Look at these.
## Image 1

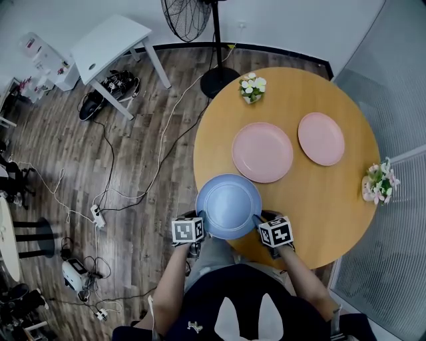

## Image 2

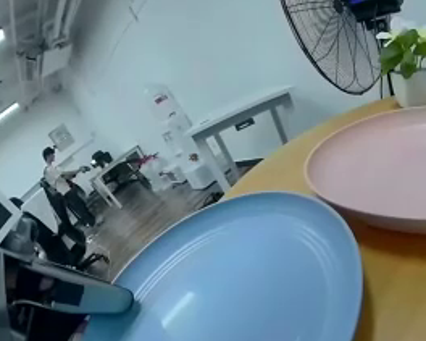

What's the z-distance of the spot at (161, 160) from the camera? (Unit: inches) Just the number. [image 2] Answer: 156.2
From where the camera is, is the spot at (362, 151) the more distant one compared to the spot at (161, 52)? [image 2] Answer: no
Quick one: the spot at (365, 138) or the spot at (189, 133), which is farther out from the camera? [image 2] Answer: spot at (189, 133)
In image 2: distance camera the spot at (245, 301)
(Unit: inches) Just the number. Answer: 6.1
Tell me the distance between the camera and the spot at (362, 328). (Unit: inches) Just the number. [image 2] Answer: 3.8
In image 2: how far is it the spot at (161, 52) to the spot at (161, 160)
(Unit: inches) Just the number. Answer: 62.1
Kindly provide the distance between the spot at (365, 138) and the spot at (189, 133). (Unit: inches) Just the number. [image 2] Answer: 44.0
